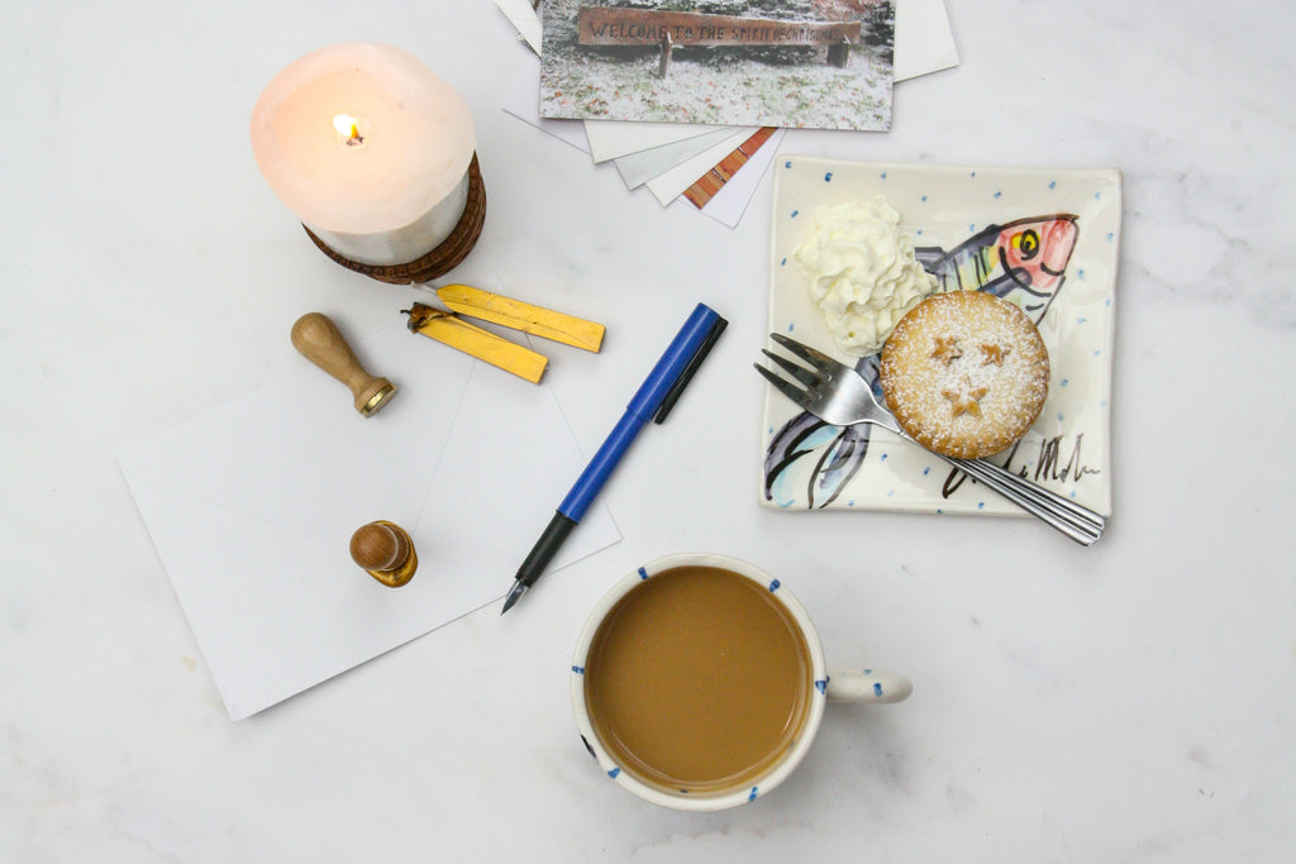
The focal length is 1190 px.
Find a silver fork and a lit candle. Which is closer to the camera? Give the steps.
Silver fork: at (863, 409), depth ≈ 46.8 cm
Lit candle: at (371, 154), depth ≈ 41.7 cm
Comparison: 41.7 < 46.8
Answer: lit candle
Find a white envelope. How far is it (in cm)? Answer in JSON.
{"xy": [339, 478], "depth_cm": 48.0}
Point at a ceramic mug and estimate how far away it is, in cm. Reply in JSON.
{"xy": [706, 683], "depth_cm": 43.3}
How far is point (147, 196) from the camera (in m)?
0.49
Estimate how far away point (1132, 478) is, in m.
0.48
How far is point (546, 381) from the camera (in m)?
0.48
